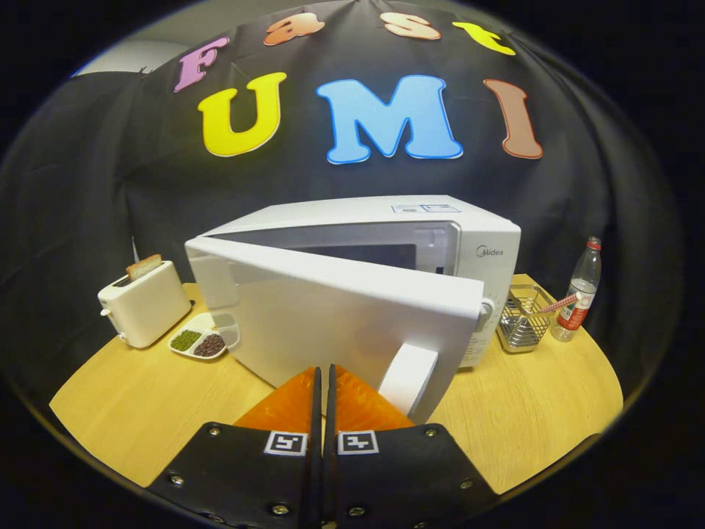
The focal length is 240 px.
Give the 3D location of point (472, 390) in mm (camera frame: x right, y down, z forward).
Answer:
(175, 198, 263)

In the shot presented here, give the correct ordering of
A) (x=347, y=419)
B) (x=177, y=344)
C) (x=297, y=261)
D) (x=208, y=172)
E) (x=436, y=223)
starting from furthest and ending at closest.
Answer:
1. (x=208, y=172)
2. (x=177, y=344)
3. (x=436, y=223)
4. (x=297, y=261)
5. (x=347, y=419)

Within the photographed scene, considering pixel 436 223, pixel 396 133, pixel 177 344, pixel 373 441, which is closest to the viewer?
pixel 373 441

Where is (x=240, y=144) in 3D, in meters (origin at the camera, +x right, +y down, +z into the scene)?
(-0.310, -0.404, 0.557)

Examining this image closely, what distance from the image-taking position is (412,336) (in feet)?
0.39

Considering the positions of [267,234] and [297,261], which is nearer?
[297,261]

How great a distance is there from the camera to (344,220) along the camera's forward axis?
0.831 ft

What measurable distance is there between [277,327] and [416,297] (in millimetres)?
128

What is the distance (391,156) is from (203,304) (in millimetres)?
662

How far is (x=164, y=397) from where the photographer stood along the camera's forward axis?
0.24 metres

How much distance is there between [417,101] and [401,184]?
27.6 cm

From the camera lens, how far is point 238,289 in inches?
8.10

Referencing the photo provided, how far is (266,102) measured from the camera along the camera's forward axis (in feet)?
1.65

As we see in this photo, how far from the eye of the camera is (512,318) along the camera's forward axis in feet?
1.17

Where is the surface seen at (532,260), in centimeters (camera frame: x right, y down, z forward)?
(52.1, -2.0, 55.2)

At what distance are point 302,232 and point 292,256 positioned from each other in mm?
93

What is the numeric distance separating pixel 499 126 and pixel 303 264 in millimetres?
659

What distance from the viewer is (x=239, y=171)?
58.9cm

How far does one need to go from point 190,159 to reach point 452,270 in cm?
80.1

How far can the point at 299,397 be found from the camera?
101 mm

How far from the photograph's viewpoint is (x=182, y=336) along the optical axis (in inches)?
15.64

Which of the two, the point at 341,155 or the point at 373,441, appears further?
the point at 341,155
